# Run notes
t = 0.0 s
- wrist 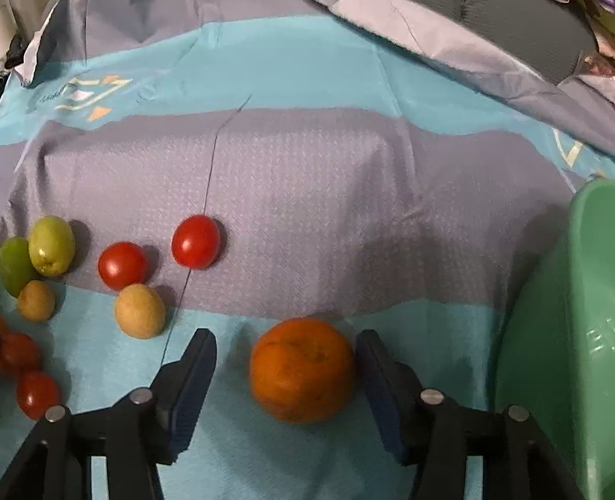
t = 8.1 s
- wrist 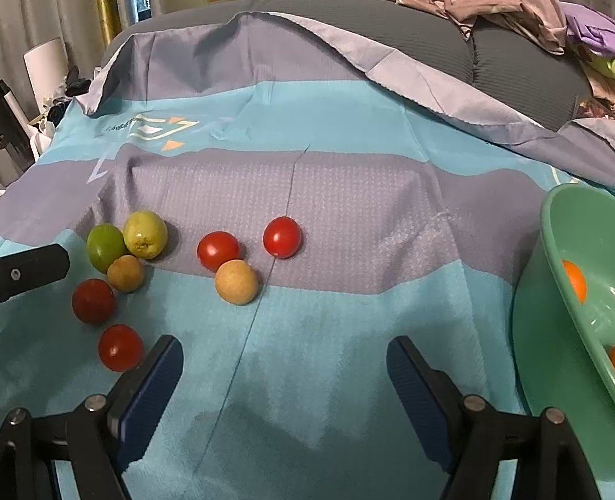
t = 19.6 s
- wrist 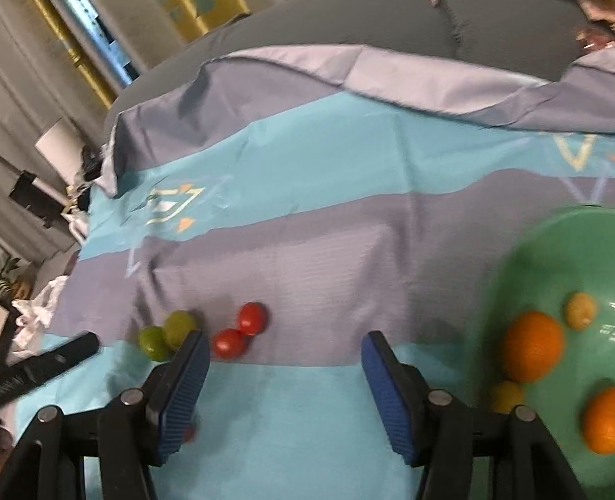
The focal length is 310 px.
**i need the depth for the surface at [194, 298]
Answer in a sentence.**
From the lens, the surface at [194, 298] is about 30.5 centimetres away.

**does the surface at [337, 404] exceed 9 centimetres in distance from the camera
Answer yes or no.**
yes

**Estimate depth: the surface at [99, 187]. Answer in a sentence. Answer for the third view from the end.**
The estimated depth of the surface at [99, 187] from the camera is 17.8 centimetres.

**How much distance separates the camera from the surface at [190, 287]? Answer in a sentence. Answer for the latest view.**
The surface at [190, 287] is at a depth of 31.0 centimetres.

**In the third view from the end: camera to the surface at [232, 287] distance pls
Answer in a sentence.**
The surface at [232, 287] is at a depth of 15.8 centimetres.

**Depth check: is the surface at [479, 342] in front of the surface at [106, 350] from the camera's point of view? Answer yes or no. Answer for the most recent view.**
yes

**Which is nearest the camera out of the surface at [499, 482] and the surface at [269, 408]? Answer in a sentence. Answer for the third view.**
Between the surface at [499, 482] and the surface at [269, 408], the one closer to the camera is the surface at [499, 482].

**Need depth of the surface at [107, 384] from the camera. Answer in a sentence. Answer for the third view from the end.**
Relative to the camera, the surface at [107, 384] sits at a depth of 12.5 centimetres.

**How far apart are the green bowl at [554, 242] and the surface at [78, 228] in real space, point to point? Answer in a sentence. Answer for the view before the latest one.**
Taking depth into account, the green bowl at [554, 242] and the surface at [78, 228] are 32.2 centimetres apart.

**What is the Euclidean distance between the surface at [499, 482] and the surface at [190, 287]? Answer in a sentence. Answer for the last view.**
The vector from the surface at [499, 482] to the surface at [190, 287] has a length of 31.4 centimetres.

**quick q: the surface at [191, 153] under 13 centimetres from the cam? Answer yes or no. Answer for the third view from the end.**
no

